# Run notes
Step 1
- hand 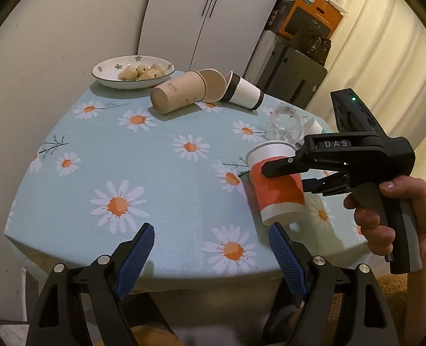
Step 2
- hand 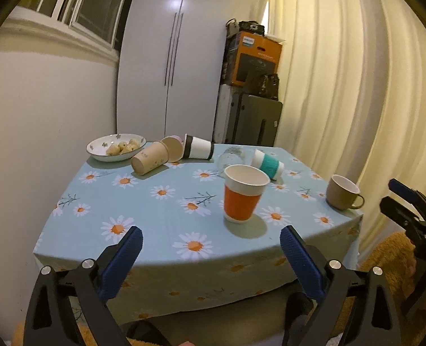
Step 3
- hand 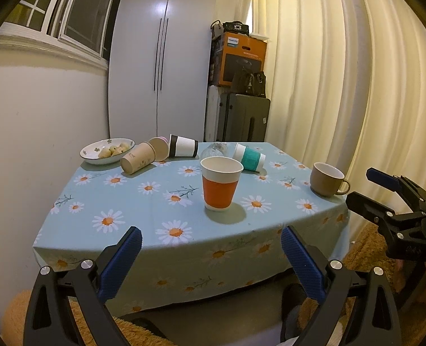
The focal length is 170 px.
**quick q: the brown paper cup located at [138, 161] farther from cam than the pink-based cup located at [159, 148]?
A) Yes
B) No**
B

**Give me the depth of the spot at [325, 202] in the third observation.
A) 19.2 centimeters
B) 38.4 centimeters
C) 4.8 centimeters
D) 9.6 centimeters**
B

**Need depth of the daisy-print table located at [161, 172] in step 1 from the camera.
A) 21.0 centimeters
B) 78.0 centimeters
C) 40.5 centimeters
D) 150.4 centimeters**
A

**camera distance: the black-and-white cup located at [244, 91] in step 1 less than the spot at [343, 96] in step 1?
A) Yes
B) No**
B

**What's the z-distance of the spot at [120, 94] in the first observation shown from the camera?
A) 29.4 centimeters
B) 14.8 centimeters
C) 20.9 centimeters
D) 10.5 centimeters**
A

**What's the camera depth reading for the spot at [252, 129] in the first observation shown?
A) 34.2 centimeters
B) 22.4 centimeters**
A

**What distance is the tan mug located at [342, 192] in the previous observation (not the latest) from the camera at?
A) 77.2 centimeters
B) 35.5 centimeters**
B

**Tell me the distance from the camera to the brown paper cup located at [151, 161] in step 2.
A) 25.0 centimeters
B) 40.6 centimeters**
B

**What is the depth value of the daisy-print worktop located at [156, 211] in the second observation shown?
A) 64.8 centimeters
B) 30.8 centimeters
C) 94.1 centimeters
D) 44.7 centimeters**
B

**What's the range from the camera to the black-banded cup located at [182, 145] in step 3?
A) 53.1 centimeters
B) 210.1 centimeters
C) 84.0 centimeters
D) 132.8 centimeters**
A

